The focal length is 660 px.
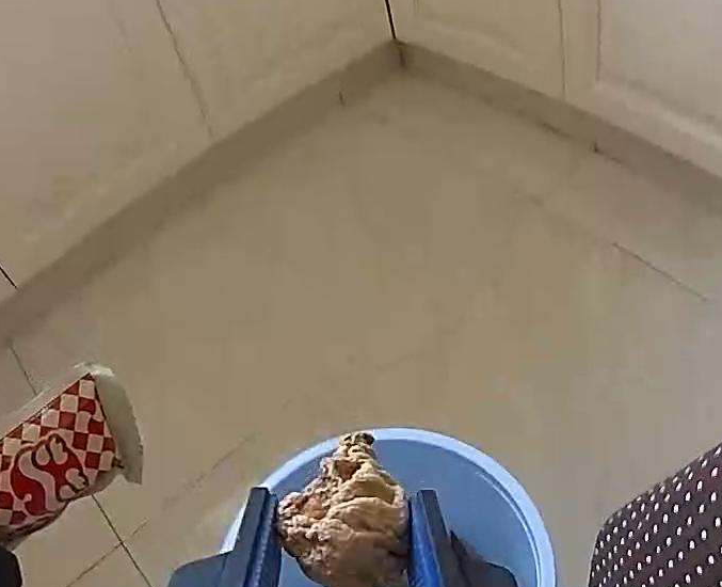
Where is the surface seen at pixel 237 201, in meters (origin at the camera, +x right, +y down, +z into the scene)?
(-0.216, -0.164, 1.141)

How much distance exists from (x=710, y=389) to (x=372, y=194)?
61.2 cm

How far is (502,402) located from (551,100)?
0.566 metres

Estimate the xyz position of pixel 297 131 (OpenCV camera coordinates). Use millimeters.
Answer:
(-121, -311, 1237)

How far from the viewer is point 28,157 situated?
893 millimetres

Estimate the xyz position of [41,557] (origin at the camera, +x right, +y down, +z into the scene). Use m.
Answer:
(-0.427, 0.346, 0.752)

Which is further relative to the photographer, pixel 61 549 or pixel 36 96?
pixel 36 96

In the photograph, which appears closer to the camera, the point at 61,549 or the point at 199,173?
the point at 61,549

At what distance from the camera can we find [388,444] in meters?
0.499

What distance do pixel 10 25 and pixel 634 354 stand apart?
37.53 inches

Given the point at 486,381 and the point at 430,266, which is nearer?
the point at 486,381

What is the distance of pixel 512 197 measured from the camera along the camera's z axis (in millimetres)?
1025

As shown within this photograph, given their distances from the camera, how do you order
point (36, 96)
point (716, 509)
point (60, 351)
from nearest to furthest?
point (716, 509) → point (36, 96) → point (60, 351)

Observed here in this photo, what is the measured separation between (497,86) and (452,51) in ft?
0.355

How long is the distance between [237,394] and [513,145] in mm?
634

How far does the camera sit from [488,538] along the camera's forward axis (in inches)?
20.96

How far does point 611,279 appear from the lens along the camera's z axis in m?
0.884

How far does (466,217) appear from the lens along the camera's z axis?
1.017 metres

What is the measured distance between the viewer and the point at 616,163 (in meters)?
1.040

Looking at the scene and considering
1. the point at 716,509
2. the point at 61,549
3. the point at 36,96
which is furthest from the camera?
the point at 36,96

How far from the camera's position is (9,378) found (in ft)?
3.201

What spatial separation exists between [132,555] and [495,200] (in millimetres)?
744

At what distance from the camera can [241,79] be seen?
1092 millimetres
